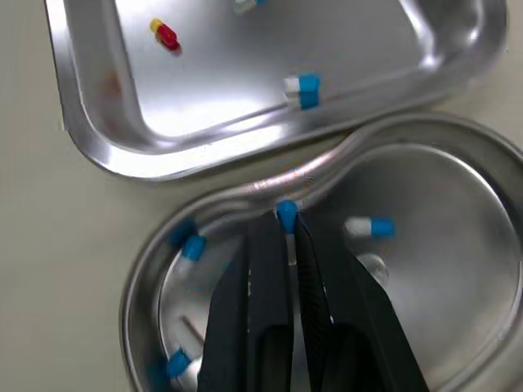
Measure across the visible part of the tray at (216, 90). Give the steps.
Actual size ≈ 18.3 cm
Edge pixels: (60, 90), (453, 90)
Size in the image = 453 − 60 = 393 px
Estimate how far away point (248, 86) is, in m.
0.17
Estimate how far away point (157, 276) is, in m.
0.14
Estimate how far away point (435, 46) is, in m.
0.17
